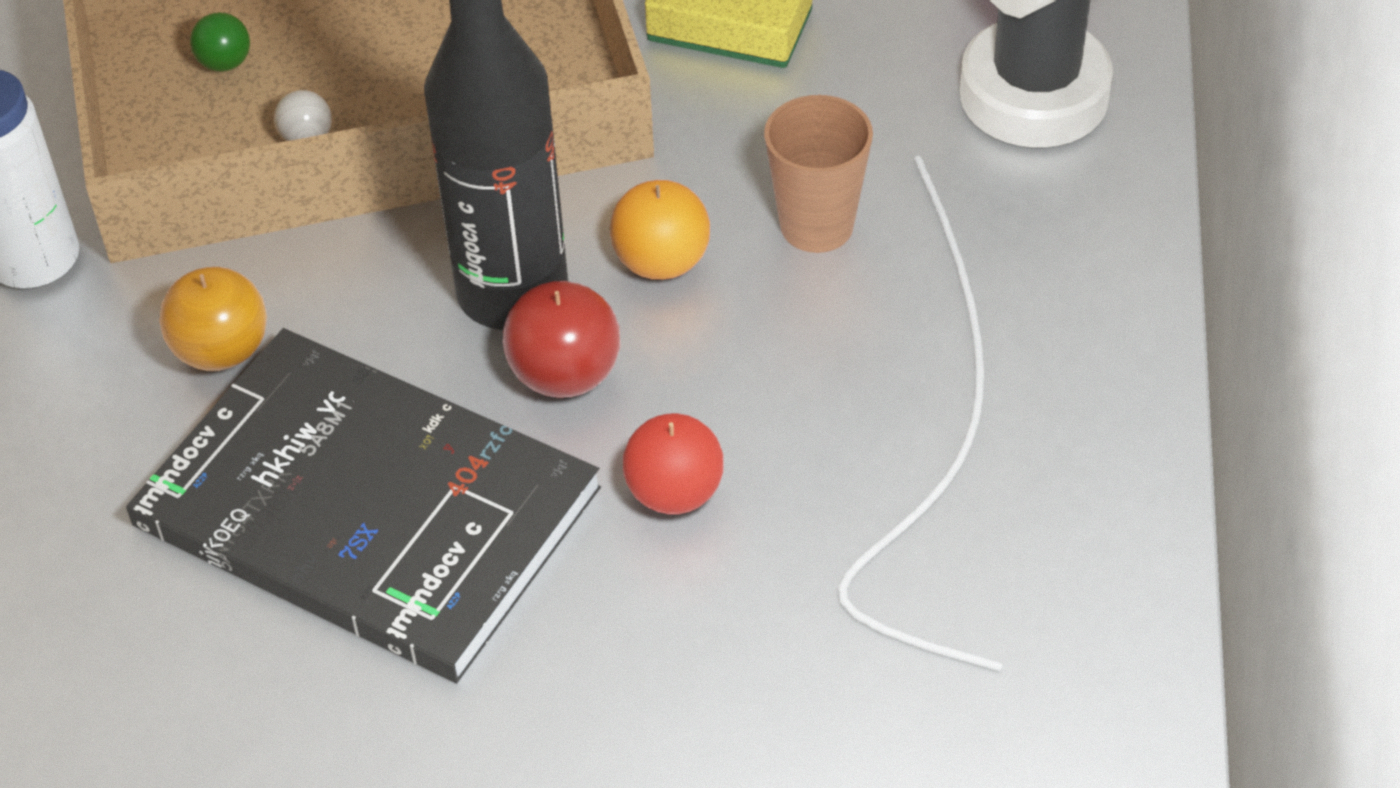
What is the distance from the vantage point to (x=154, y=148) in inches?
67.03

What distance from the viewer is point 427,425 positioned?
1.516 meters

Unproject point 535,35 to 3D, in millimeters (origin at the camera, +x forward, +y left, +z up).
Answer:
(1767, 121, 263)

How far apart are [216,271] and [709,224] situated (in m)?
0.323

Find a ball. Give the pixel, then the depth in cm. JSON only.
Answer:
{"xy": [220, 42], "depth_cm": 171.9}

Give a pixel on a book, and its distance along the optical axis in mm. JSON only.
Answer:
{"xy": [367, 502], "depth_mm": 1479}

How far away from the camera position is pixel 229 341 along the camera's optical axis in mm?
1536

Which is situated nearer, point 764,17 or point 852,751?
point 852,751

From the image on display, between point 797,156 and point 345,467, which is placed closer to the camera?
point 345,467

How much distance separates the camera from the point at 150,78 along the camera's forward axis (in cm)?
174.8

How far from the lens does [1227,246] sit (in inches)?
75.92

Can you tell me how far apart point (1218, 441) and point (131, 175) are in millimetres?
873

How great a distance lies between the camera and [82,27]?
1.731 metres

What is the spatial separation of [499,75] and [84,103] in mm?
355

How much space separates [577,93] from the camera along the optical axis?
162.4 cm

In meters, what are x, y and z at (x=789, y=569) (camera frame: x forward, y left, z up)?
(1.464, -0.054, -0.107)

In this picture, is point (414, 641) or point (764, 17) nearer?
point (414, 641)

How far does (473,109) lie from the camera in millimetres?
1441

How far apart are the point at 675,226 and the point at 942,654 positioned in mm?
343
